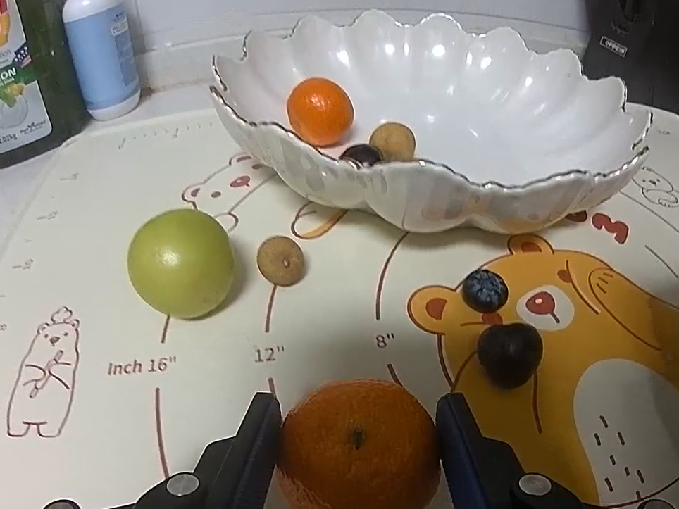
To grab the blueberry from the side while staying clear of the knife block at (652, 27), approach from its left or right side, camera's view? -> left
Would lifting the knife block at (652, 27) straight up in the picture leave it on the left side of the image? -> no
For a time-of-flight sensor at the lens, would the green fruit at (180, 273) or the brown longan return its echo earlier? Answer the brown longan or the green fruit at (180, 273). -> the green fruit
Would shifting the large orange at (360, 460) a little to the left in the picture bring it closer to the green fruit at (180, 273) there? -> yes
From the viewpoint of someone facing the lens, which side is the brown longan on when compared to the white pump bottle at (99, 34), right or left? -> left
Split the photo with one vertical cut so the blueberry and the white pump bottle at (99, 34) land in different parts: is the white pump bottle at (99, 34) in the right or left part? -> left
